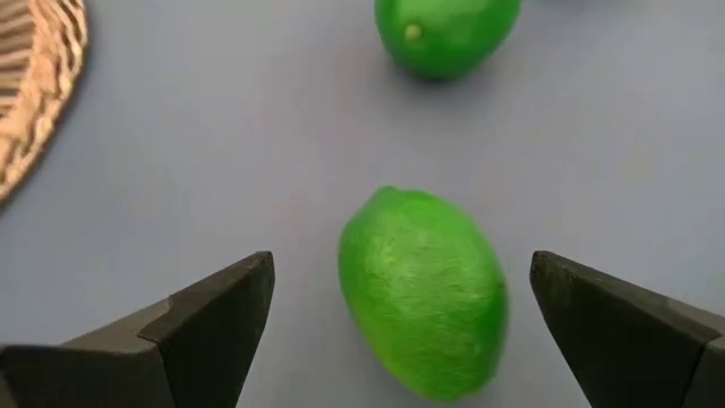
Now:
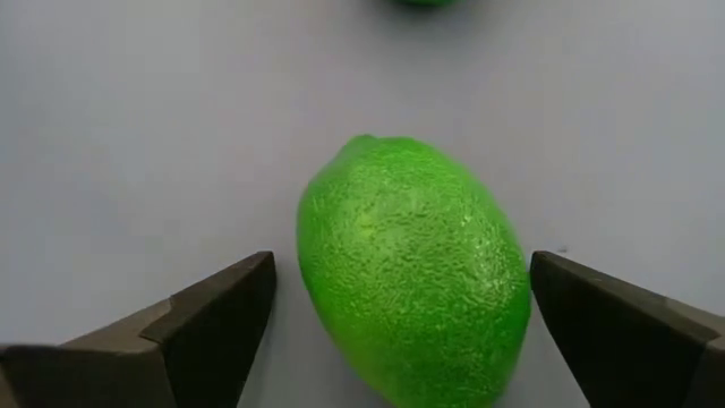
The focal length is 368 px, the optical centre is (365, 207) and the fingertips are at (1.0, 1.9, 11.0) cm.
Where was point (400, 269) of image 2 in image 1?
[411, 284]
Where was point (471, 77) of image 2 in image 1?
[479, 136]
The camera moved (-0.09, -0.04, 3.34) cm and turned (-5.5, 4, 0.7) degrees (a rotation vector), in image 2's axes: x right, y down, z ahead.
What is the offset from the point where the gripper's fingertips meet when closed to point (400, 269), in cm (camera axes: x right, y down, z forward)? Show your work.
Match in image 1: (411, 284)
Lens distortion: small
With the camera's turn undone = (411, 284) rotated by (5.5, -4, -0.7) degrees = (385, 247)
Parallax in y = 247 - 269 = -22 px
Pixels from centre = 247 - 207 = 40 px
Depth = (focal length * move down - pixels from centre * move ahead) / parallax = (368 * (-0.04) - 40 * 3.34) / (-22) = (-14.72 - 133.6) / (-22) = -148.32 / (-22) = 6.7 cm
Right of the camera = (x - centre x) * depth / focal length = (400 - 365) * 6.7 / 368 = 0.6 cm
Down from the camera = (y - centre y) * depth / focal length = (269 - 207) * 6.7 / 368 = 1.1 cm
From the fingertips = (right, down, depth) - fingertips = (0.6, 1.1, 6.7) - (1.0, 1.9, 11.0) = (-0.4, -0.8, -4.3) cm
Would the fingertips close on that exact spot? no
